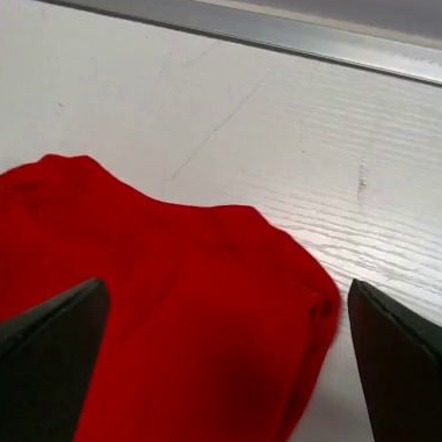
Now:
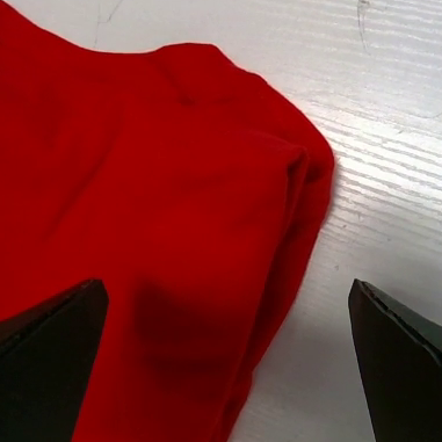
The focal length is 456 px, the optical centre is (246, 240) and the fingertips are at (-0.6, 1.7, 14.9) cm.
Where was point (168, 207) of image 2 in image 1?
[218, 331]
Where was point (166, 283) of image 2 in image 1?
[214, 390]
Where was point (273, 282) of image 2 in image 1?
[292, 390]
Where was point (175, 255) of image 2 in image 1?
[221, 368]
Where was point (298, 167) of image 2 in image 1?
[316, 309]
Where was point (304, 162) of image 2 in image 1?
[320, 305]
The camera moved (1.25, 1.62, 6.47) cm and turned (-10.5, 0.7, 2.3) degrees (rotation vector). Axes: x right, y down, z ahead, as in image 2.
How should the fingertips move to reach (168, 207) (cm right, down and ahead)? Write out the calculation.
In image 1: (218, 331)
Lens distortion: small
Corrected for the turn = (218, 331) rotated by (10.5, -0.7, -2.3) degrees = (215, 247)
Disparity in x = 215 - 168 = 47 px
Pixels from centre = 215 - 246 = -31 px
Depth = (focal length · move right - pixels from centre · move ahead) / disparity = (456 · 1.25 - (-31) · 6.47) / 47 = (570 - (-200.57)) / 47 = 770.57 / 47 = 16.4 cm
Right of the camera = (x - centre x) · depth / focal length = (168 - 246) · 16.4 / 456 = -2.8 cm
Down from the camera = (y - centre y) · depth / focal length = (207 - 240) · 16.4 / 456 = -1.2 cm
From the fingertips = (right, down, depth) - fingertips = (-2.8, -1.2, 16.4) - (-0.6, 1.7, 14.9) = (-2.2, -2.9, 1.5) cm
Would the fingertips close on that exact spot? no
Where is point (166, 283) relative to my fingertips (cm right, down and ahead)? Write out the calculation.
In image 1: (214, 390)
Lens distortion: small
Corrected for the turn = (214, 390) rotated by (10.5, -0.7, -2.3) degrees = (214, 303)
Disparity in x = 214 - 166 = 48 px
Pixels from centre = 214 - 246 = -32 px
Depth = (focal length · move right - pixels from centre · move ahead) / disparity = (456 · 1.25 - (-32) · 6.47) / 48 = (570 - (-207.04)) / 48 = 777.04 / 48 = 16.2 cm
Right of the camera = (x - centre x) · depth / focal length = (166 - 246) · 16.2 / 456 = -2.8 cm
Down from the camera = (y - centre y) · depth / focal length = (283 - 240) · 16.2 / 456 = 1.5 cm
From the fingertips = (right, down, depth) - fingertips = (-2.8, 1.5, 16.2) - (-0.6, 1.7, 14.9) = (-2.2, -0.2, 1.3) cm
Would the fingertips close on that exact spot? maybe
